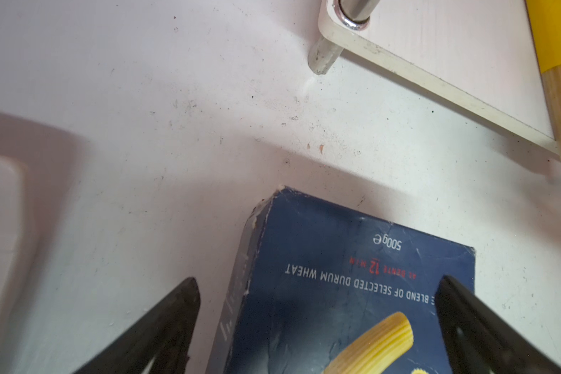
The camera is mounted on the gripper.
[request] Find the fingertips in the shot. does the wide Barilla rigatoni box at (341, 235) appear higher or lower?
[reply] Higher.
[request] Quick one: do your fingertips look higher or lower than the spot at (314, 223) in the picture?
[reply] Lower.
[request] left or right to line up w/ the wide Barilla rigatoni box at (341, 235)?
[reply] Right.
